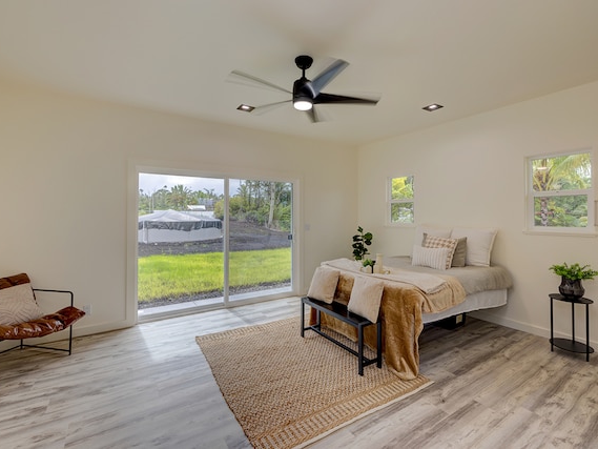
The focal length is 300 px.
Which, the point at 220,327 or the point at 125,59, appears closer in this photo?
the point at 125,59

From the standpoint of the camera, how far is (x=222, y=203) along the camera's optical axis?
4.45 m

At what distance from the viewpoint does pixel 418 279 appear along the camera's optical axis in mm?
2836

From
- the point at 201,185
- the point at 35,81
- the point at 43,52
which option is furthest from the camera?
the point at 201,185

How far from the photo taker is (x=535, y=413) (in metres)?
2.05

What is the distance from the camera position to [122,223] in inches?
145

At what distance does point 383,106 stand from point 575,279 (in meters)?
2.71

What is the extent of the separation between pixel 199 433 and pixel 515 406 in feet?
7.30

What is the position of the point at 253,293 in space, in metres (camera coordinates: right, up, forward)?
(-0.72, -1.11, 4.75)

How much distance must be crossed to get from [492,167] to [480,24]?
7.10 ft

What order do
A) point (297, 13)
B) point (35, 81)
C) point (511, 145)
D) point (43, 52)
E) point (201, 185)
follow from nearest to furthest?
point (297, 13), point (43, 52), point (35, 81), point (511, 145), point (201, 185)

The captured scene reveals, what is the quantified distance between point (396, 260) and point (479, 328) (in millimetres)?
1283

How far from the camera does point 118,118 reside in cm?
363

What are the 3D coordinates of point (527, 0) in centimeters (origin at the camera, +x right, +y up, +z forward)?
(144, 141, 184)

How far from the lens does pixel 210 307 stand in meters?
4.35

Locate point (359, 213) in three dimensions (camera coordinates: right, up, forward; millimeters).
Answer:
(1198, 206, 5757)

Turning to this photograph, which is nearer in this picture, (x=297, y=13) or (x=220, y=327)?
(x=297, y=13)

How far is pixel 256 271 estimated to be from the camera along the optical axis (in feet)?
15.7

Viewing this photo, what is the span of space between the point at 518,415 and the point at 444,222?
270cm

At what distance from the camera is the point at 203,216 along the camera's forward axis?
4.33 metres

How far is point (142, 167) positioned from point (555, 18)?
13.9 feet

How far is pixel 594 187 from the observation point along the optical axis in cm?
298

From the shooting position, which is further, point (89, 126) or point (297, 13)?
point (89, 126)
